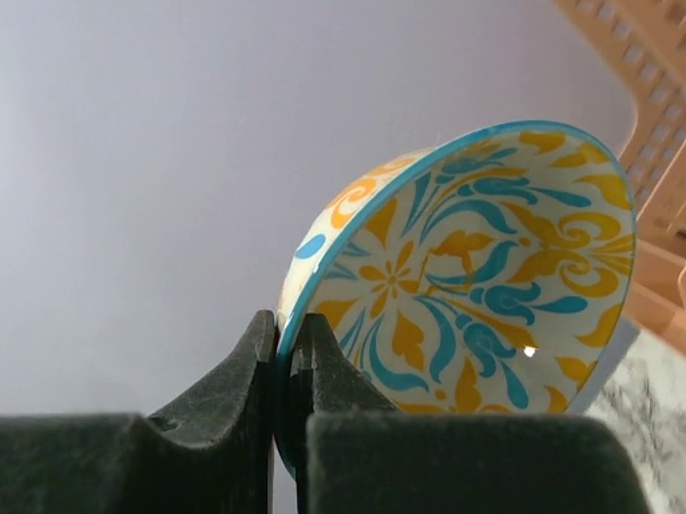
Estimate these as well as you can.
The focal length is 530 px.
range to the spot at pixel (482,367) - 8 inches.
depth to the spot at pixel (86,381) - 22 inches.
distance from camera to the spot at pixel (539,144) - 6 inches.
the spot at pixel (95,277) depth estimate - 21 inches.
